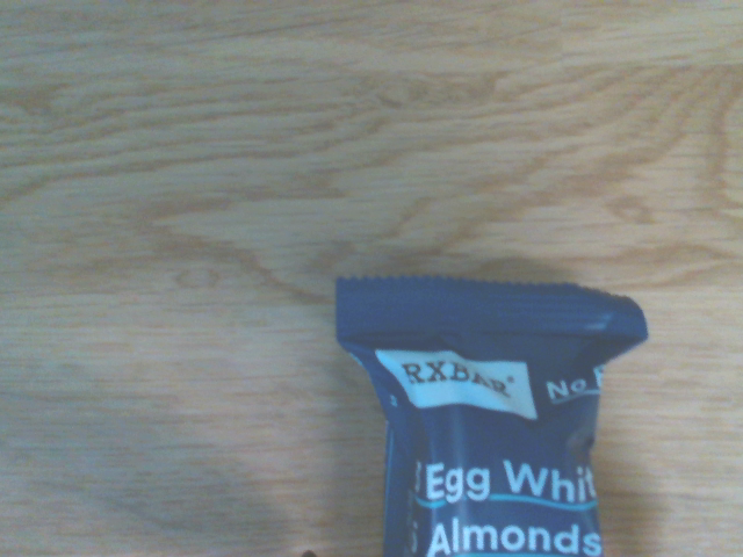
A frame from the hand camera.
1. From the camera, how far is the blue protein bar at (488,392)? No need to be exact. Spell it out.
thirteen centimetres
